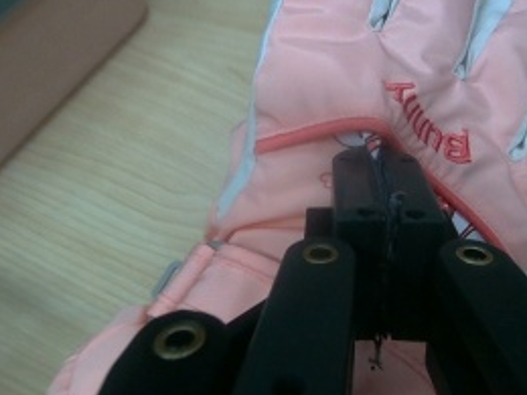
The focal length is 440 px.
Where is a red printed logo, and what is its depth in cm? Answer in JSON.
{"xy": [448, 142], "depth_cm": 13.1}
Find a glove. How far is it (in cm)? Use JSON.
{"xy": [404, 65], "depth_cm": 12.9}
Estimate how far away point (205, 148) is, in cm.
27.6
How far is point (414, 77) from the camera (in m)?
0.128
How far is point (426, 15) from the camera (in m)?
0.135
